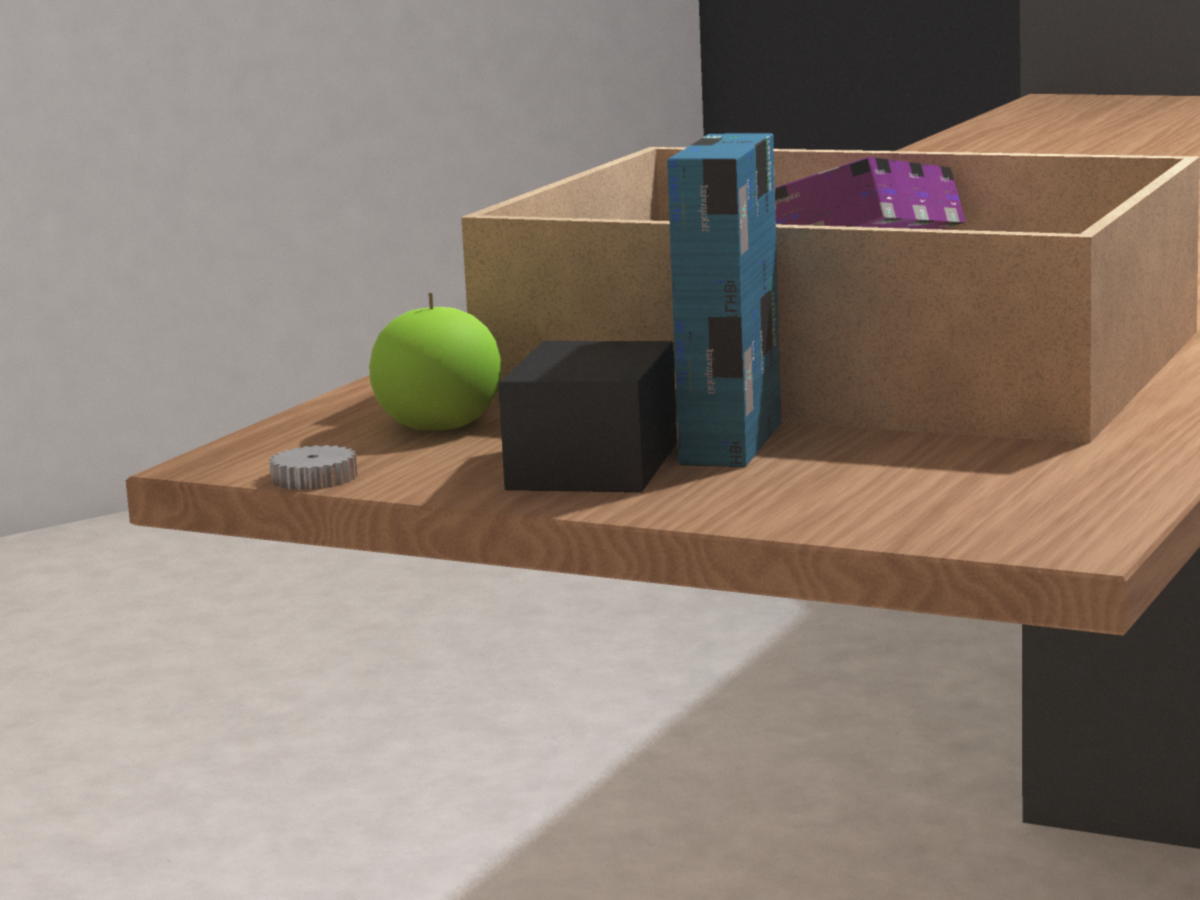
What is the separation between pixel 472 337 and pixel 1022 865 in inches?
70.36

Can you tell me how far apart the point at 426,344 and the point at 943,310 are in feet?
1.007

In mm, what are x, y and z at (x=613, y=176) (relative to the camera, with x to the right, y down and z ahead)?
(9, -192, 1751)

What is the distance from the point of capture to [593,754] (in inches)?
137.68

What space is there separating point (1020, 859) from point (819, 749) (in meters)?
0.446

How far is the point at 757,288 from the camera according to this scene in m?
1.430

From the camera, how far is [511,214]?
1.610m

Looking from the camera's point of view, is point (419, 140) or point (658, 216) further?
point (419, 140)

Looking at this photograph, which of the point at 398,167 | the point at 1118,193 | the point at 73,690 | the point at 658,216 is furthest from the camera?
the point at 398,167

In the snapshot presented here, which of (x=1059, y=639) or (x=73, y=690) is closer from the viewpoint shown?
(x=1059, y=639)

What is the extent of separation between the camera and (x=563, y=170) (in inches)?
205.72

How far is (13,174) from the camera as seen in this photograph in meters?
4.563

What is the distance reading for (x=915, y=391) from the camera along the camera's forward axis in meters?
1.468

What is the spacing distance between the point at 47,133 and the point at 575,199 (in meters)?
3.083

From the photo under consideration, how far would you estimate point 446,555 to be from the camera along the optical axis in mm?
1369

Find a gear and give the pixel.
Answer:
(313, 467)

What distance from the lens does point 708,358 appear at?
1.404 meters

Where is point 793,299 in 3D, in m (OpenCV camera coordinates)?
(0.115, -0.090, 1.485)
